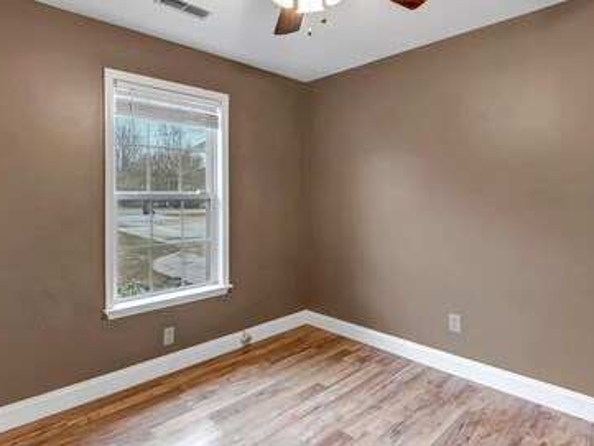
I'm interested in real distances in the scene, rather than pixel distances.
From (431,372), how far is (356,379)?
59 centimetres

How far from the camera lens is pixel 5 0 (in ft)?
6.65

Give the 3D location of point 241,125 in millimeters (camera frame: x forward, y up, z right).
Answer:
(3308, 855, -500)

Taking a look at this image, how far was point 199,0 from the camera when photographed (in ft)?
7.19

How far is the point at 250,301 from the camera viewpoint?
11.4ft

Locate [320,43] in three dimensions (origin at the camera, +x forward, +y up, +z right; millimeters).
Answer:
(2889, 1374, 163)

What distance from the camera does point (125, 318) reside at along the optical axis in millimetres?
2652

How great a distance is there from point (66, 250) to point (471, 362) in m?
2.84

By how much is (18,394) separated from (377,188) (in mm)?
2875

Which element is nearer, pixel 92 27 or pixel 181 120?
pixel 92 27

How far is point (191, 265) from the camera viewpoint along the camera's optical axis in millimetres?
3126

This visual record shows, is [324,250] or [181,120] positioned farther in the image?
[324,250]

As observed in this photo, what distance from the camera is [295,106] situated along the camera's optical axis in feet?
12.4

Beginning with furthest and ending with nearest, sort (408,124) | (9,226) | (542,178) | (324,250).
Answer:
(324,250) > (408,124) > (542,178) > (9,226)

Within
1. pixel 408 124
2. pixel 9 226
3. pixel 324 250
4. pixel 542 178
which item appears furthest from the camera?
pixel 324 250

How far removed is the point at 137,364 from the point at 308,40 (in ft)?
8.61

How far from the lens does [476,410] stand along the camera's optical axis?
8.45 feet

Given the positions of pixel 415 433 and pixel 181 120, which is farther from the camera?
pixel 181 120

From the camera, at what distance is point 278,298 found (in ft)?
12.2

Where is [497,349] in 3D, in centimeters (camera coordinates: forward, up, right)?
(283, -84, 134)

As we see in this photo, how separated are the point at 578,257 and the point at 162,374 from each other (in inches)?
111

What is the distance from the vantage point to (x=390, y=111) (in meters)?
3.26

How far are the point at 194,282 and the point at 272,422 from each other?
124 centimetres
